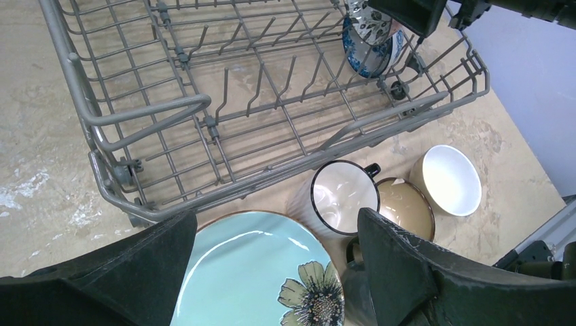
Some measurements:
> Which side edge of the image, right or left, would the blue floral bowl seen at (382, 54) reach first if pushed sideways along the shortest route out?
Right.
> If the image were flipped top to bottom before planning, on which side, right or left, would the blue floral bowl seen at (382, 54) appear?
Right.
